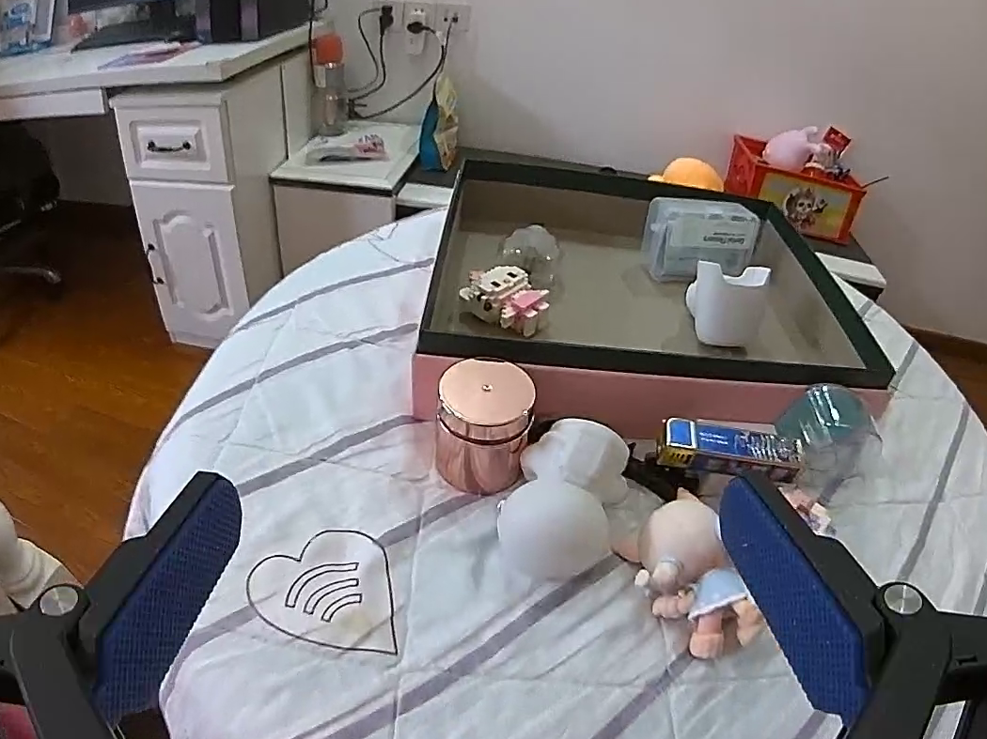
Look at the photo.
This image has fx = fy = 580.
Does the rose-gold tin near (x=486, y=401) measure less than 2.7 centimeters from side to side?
nope

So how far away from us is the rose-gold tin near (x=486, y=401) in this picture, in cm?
It's roughly 25.8 centimeters from the lens.

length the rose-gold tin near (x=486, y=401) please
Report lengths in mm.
Maybe 64 millimeters.

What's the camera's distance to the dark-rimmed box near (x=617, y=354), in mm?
280 millimeters from the camera.

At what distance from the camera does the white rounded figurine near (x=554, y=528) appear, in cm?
22.3 centimeters or so.

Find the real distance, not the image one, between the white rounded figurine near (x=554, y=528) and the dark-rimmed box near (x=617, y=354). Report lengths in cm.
It comes to 9.6 centimeters.

